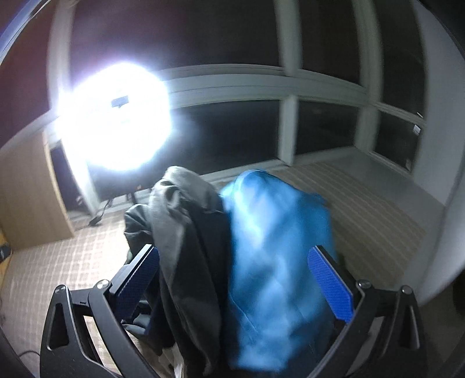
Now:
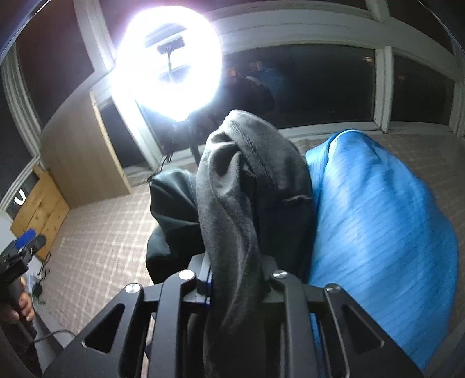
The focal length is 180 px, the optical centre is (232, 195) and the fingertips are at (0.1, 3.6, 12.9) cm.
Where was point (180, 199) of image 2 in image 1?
[141, 221]
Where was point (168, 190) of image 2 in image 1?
[133, 217]
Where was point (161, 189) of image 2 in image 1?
[129, 217]
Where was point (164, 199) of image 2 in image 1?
[132, 223]
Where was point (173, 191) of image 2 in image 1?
[136, 217]
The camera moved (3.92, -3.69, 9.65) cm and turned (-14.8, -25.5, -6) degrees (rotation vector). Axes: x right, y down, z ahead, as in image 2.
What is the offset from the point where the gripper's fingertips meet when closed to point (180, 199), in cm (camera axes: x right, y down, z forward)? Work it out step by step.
Match in image 1: (141, 221)
Lens distortion: too large to triangulate
Depth by eye ≈ 13.8 cm
Right of the camera = (x − centre x) × depth ÷ focal length = (180 − 232) × 13.8 ÷ 180 = -4.0 cm
Down from the camera = (y − centre y) × depth ÷ focal length = (199 − 195) × 13.8 ÷ 180 = 0.3 cm
Offset = (right, down, depth) − fingertips = (-4.0, 0.3, 13.8) − (0.1, 3.6, 12.9) = (-4.1, -3.3, 0.9) cm
Between the fingers? no
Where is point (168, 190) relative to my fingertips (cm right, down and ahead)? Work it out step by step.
Match in image 1: (133, 217)
Lens distortion: too large to triangulate
Depth by eye ≈ 13.8 cm
Right of the camera ≈ -5.2 cm
Down from the camera ≈ -0.4 cm
Offset = (right, down, depth) − fingertips = (-5.2, -0.4, 13.8) − (0.1, 3.6, 12.9) = (-5.3, -4.0, 0.9) cm
Between the fingers? no
